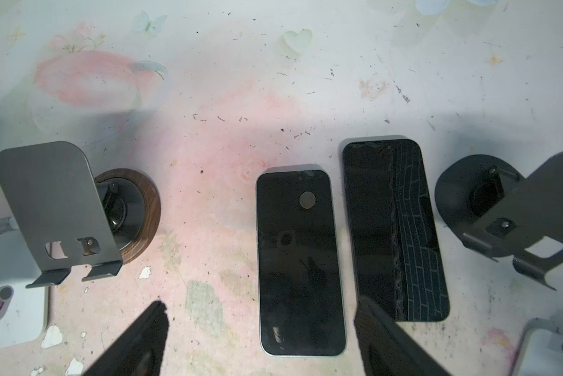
the black phone at (302, 317) span across (centimetres) = 7.0
depth to the wooden coaster at (141, 241) (centimetres) = 22.9
the black phone at (302, 317) depth (from camera) (centimetres) = 20.0
